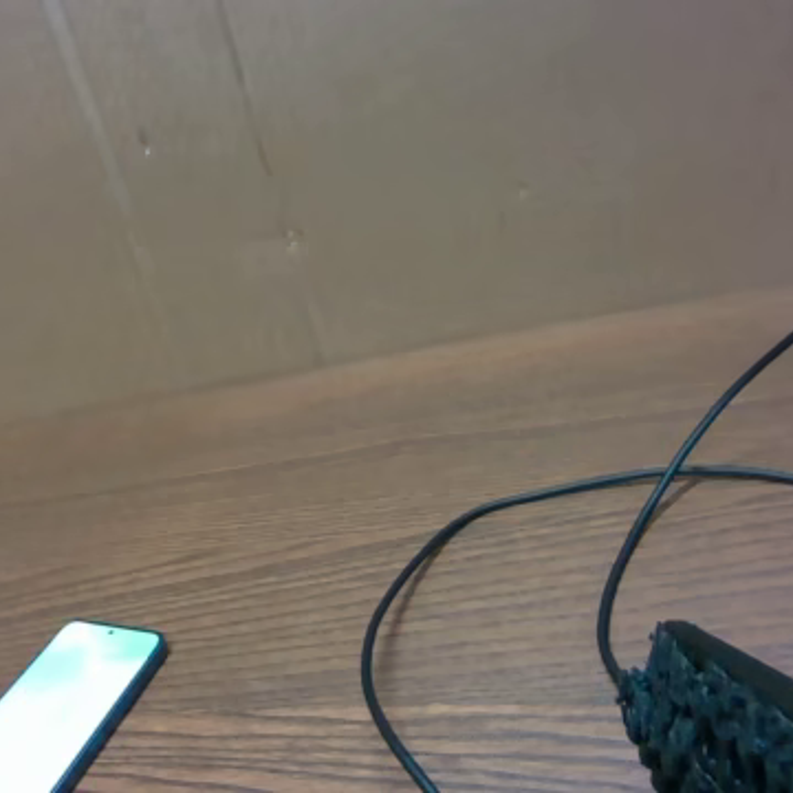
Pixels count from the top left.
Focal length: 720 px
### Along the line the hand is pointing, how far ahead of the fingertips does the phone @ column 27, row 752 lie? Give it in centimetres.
about 16.0cm

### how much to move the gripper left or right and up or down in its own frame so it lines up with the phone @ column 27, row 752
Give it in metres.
left 0.130m / down 0.220m

